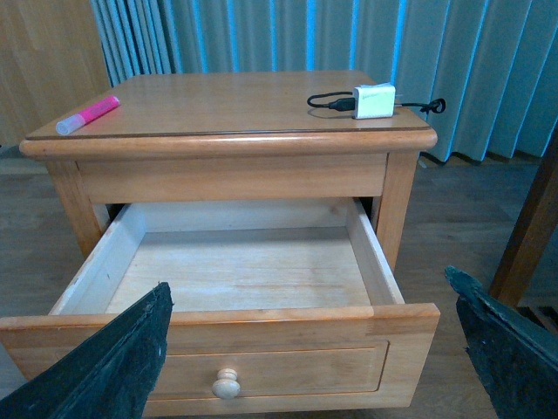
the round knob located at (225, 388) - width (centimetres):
2.1
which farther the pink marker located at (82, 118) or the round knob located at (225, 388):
pink marker
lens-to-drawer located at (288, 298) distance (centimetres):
44.1
